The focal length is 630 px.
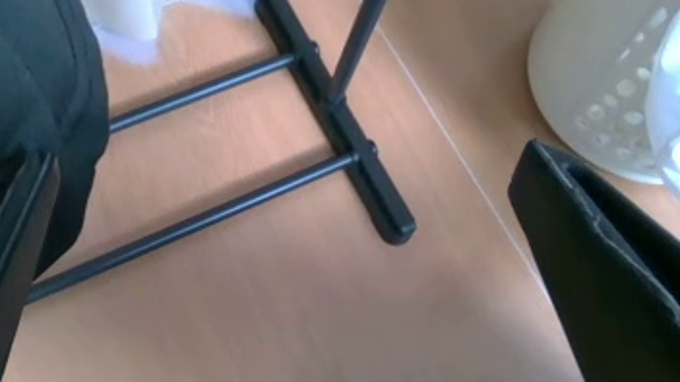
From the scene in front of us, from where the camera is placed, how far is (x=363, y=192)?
0.83 metres

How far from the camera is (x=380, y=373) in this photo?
75.4cm

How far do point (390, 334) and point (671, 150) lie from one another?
1.141ft

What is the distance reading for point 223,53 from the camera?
882 mm

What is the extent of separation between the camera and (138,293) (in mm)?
729

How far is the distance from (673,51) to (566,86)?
24.4 centimetres

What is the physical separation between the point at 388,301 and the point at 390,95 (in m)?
0.29

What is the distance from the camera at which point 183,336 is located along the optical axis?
72.2 centimetres

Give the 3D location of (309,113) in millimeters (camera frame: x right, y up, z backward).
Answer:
(-46, 105, -869)

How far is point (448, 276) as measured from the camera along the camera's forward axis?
0.82 metres

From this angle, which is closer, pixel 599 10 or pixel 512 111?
pixel 599 10

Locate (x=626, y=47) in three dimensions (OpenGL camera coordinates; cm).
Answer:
(29.5, 15.0, -72.2)

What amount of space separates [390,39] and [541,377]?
19.37 inches

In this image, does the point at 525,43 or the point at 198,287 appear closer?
the point at 198,287

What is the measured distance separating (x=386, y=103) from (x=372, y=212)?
0.17 metres

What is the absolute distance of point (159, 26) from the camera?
2.873 ft

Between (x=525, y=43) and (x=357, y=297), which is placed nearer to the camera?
(x=357, y=297)

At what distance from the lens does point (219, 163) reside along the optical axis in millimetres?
813

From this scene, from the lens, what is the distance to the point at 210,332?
2.396ft

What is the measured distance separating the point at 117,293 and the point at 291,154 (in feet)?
0.94

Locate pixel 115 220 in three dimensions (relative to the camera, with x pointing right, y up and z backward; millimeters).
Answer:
(-280, -37, -757)
